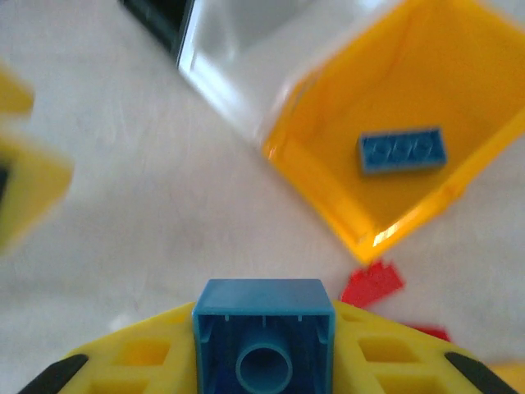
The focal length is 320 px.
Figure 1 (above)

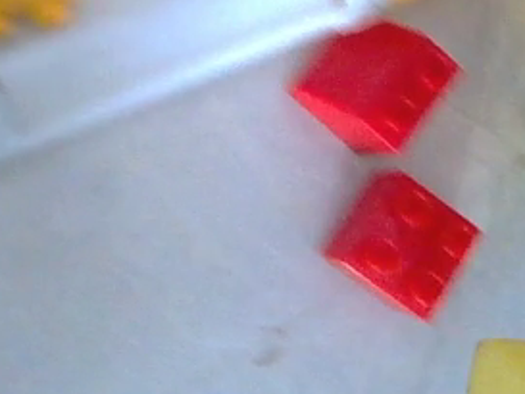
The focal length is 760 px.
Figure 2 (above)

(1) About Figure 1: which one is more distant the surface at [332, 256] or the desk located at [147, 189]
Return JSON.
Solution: {"estimate": "desk located at [147, 189]"}
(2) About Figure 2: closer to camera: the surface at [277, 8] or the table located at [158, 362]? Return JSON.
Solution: {"estimate": "surface at [277, 8]"}
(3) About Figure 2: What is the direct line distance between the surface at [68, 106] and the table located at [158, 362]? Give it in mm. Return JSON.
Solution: {"estimate_mm": 82}
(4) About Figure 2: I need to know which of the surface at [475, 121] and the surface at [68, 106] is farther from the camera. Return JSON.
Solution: {"estimate": "surface at [475, 121]"}
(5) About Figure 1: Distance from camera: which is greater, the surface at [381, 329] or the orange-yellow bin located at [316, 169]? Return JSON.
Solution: {"estimate": "orange-yellow bin located at [316, 169]"}
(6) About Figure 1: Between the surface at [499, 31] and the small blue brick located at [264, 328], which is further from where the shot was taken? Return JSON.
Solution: {"estimate": "surface at [499, 31]"}
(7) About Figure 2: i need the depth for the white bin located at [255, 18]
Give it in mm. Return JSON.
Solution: {"estimate_mm": 190}
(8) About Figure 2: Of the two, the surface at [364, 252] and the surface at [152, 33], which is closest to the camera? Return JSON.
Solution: {"estimate": "surface at [152, 33]"}
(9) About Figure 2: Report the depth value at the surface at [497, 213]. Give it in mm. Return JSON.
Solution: {"estimate_mm": 248}
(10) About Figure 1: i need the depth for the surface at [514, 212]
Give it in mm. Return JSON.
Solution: {"estimate_mm": 253}
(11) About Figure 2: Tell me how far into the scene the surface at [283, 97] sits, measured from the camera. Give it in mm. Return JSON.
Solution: {"estimate_mm": 230}
